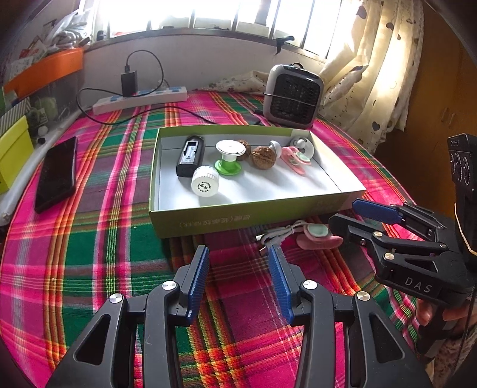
### How wide is the white cap at column 206, row 175, for grasping purposes?
Options: 5.5 cm | 2.5 cm
2.5 cm

### How far does the white cap at column 206, row 175 sit from the green-edged box at column 194, row 214?
Options: 1.5 cm | 8.8 cm | 4.8 cm | 2.7 cm
4.8 cm

